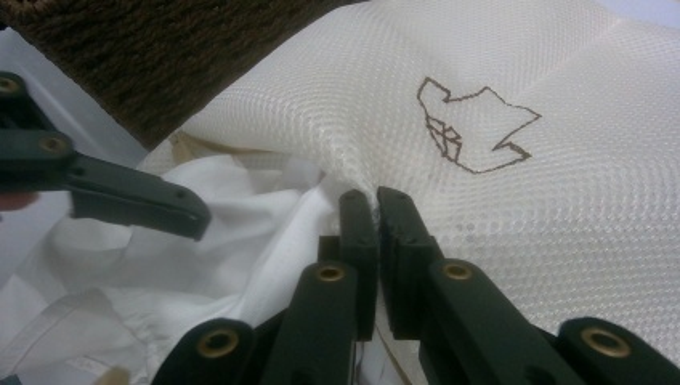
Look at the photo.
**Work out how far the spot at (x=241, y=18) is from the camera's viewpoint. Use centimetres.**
Roughly 21.2 centimetres.

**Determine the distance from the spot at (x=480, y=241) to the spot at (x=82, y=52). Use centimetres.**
~18.7 centimetres

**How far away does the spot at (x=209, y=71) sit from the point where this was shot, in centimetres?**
Close to 21.5 centimetres.

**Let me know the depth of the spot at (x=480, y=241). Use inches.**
Roughly 4.8 inches.

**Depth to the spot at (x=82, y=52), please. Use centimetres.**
Roughly 15.7 centimetres.

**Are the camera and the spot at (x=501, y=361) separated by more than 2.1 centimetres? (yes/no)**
yes

